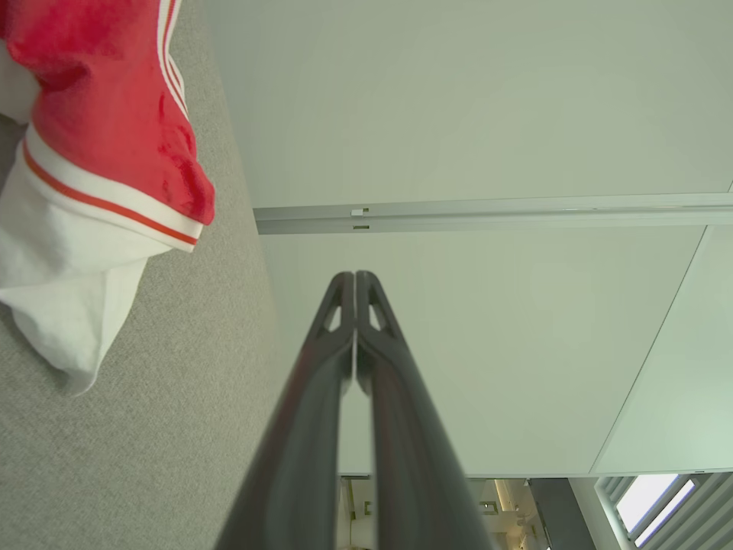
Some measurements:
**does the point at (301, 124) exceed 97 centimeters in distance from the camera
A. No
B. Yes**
A.

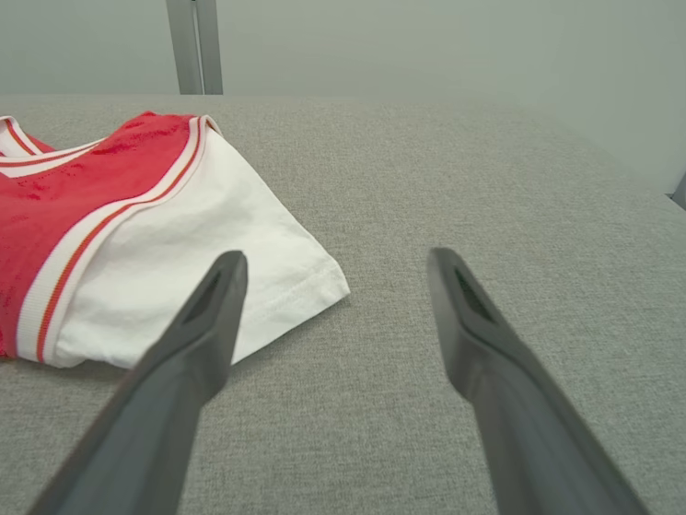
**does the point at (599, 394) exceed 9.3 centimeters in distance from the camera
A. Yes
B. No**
A.

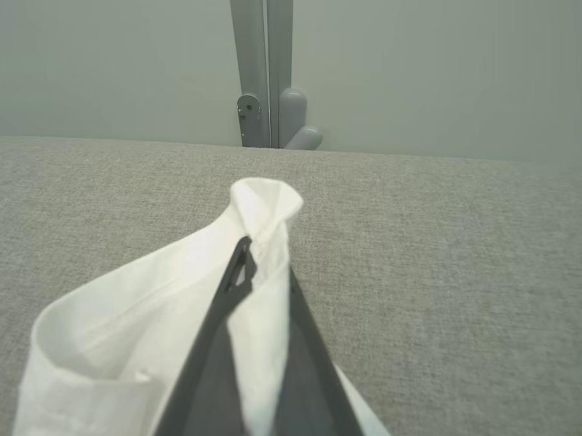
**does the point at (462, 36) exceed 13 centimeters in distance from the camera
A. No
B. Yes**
B.

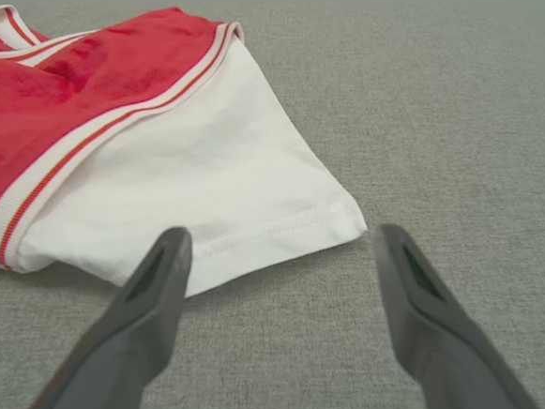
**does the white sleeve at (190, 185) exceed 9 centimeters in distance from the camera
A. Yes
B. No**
A.

